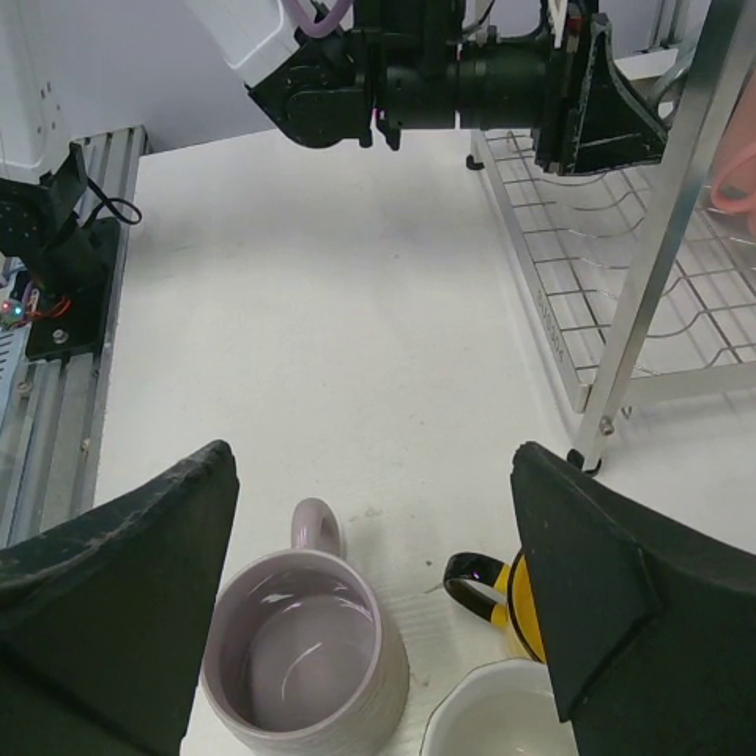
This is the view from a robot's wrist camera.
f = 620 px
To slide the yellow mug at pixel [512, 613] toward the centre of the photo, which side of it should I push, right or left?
Right
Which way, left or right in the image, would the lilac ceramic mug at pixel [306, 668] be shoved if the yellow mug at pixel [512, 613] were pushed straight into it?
Left
